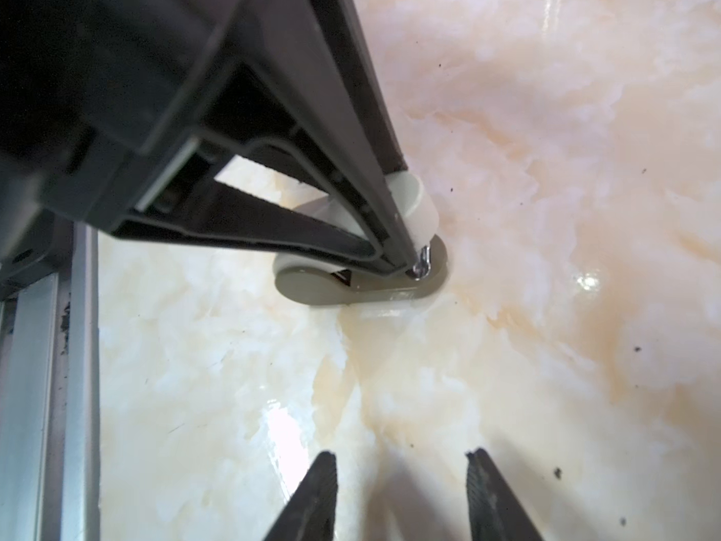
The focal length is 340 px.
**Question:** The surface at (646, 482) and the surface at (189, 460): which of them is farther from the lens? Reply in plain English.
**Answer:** Measured from the camera, the farther of the surface at (646, 482) and the surface at (189, 460) is the surface at (189, 460).

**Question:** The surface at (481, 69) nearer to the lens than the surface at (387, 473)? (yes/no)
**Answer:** no

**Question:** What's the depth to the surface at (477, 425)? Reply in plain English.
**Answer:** The estimated depth of the surface at (477, 425) from the camera is 109 mm.

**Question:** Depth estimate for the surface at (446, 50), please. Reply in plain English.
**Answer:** Looking through the camera, the surface at (446, 50) is about 217 mm away.

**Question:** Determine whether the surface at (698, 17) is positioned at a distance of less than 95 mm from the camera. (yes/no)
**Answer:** no

